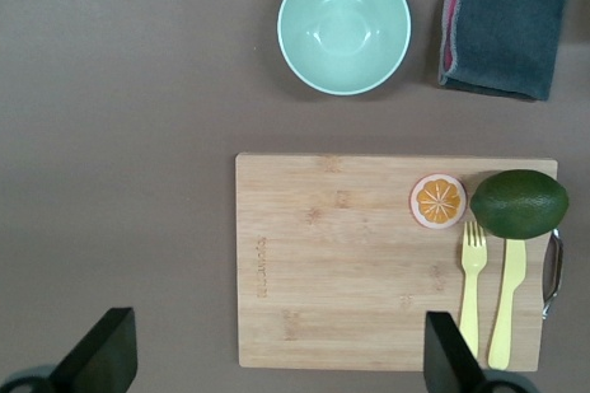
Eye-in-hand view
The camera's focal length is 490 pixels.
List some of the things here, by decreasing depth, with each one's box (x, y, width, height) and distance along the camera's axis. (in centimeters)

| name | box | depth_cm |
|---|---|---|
| wooden cutting board | [237, 154, 320, 217] | 52.1 |
| yellow knife | [488, 239, 38, 131] | 51.6 |
| yellow fork | [459, 221, 28, 136] | 50.6 |
| orange slice | [409, 174, 58, 55] | 50.3 |
| green avocado | [469, 169, 99, 71] | 44.9 |

